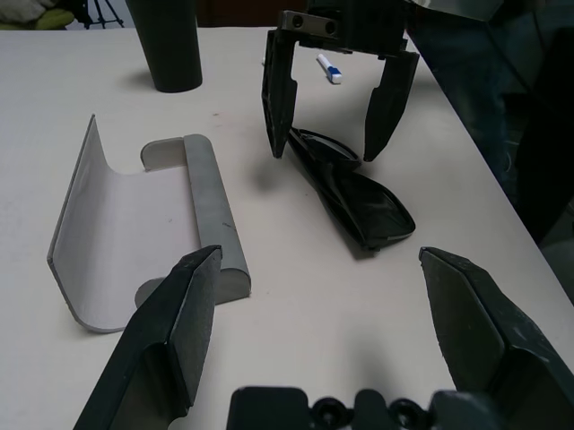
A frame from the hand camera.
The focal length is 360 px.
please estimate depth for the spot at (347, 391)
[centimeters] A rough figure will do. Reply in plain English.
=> Close to 15 cm.
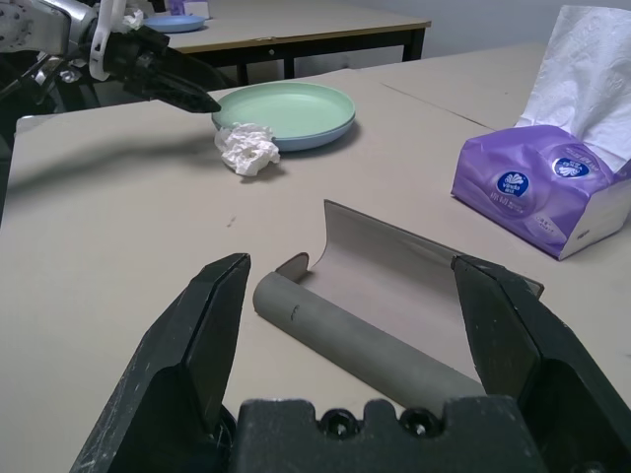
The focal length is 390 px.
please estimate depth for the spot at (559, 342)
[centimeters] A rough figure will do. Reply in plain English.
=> Close to 8 cm.
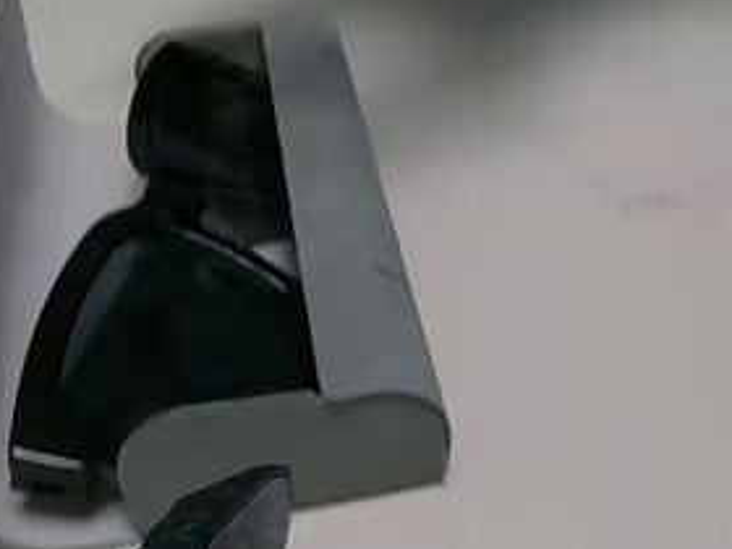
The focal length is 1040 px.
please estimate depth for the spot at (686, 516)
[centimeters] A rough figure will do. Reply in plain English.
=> Close to 17 cm.
